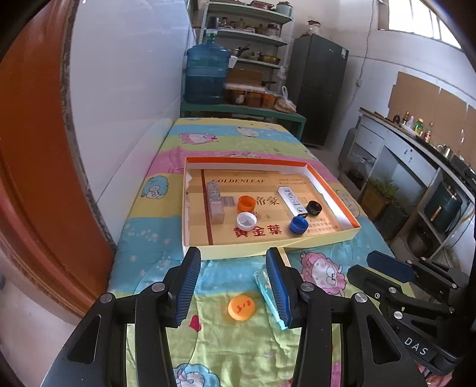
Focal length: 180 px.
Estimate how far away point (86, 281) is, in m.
0.142
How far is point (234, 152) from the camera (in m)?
0.494
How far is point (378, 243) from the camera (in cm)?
29.2
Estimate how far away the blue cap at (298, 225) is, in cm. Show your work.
Real size ≈ 3.2 cm
Opposite edges: (291, 218), (305, 232)
Size in pixels = sqrt((305 - 291)^2 + (232 - 218)^2) = 20 px
Distance = focal length * real size / size in pixels = 180 * 3.2 / 20 = 28.8 cm
